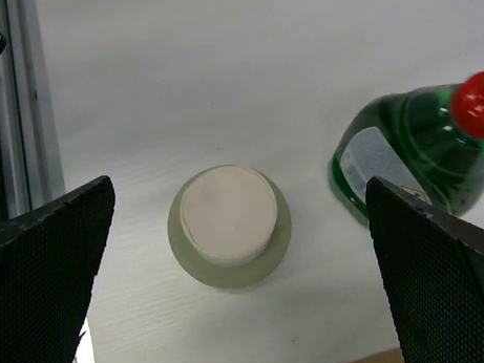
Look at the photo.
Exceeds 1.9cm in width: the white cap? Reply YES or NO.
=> YES
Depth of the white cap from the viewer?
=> 19.6cm
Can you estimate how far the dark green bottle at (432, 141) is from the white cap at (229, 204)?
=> 10.4cm
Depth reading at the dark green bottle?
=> 20.2cm
